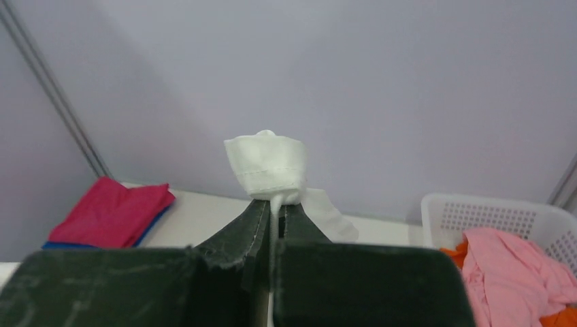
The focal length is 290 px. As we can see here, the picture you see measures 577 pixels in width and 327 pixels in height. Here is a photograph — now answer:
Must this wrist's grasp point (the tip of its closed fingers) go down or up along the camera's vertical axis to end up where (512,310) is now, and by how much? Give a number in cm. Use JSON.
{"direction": "down", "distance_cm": 20.9}

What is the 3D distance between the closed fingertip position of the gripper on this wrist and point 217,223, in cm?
63.7

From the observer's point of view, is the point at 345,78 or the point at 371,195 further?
the point at 371,195

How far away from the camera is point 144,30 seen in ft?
2.006

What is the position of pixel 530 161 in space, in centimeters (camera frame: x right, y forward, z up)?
(47.3, 55.7, 0.1)

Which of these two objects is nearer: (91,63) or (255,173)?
(255,173)

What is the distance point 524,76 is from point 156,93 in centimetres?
74.2

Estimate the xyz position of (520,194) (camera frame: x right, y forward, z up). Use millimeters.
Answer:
(492, 604, -68)

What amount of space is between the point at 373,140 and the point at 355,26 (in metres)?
0.233

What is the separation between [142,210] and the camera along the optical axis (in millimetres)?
728

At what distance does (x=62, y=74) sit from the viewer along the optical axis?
748 millimetres

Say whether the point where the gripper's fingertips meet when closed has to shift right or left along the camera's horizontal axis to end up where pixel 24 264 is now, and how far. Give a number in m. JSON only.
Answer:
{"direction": "left", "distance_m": 0.025}

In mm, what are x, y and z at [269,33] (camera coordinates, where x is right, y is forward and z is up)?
(-31, 547, 240)

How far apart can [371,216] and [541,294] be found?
1.136ft

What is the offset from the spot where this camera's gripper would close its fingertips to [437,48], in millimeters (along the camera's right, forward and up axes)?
(261, 337, 208)

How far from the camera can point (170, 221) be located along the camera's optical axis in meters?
0.765

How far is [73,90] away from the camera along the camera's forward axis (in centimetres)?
77.2

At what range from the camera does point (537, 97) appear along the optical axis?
49.0 cm

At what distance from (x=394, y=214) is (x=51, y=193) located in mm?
935

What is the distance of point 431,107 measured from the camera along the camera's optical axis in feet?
1.793

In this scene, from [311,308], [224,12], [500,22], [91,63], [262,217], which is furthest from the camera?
[91,63]

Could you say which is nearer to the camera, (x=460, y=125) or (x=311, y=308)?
(x=311, y=308)

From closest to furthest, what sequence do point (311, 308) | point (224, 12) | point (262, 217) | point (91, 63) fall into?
1. point (311, 308)
2. point (262, 217)
3. point (224, 12)
4. point (91, 63)

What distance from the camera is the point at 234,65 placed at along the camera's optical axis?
0.604 m

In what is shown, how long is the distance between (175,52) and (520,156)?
2.382ft

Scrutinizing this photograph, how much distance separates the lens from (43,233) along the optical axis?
2.619ft

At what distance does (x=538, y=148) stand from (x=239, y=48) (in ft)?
1.969
